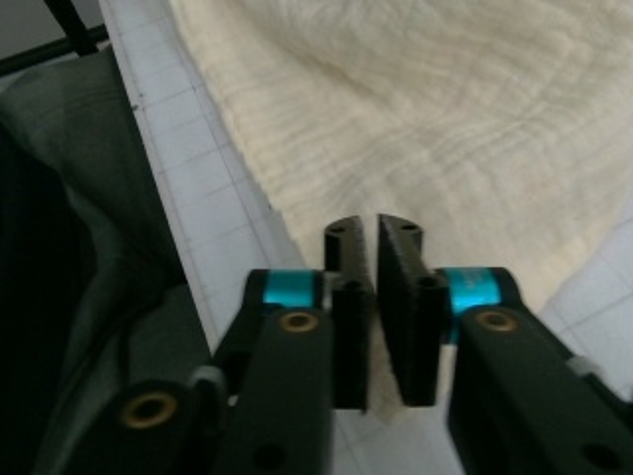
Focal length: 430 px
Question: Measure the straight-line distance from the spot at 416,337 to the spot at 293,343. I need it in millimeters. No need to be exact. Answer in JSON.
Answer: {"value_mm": 24}

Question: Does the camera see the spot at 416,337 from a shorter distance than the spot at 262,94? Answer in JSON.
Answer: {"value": true}

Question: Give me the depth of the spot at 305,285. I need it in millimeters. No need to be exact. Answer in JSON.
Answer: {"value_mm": 83}

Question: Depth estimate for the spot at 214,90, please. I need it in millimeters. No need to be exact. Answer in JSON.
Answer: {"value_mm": 181}

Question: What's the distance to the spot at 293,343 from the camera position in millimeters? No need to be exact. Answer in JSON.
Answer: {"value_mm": 63}

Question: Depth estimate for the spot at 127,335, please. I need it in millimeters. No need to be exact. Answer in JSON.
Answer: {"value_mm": 255}

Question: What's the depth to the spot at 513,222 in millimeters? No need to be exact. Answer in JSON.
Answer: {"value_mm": 114}

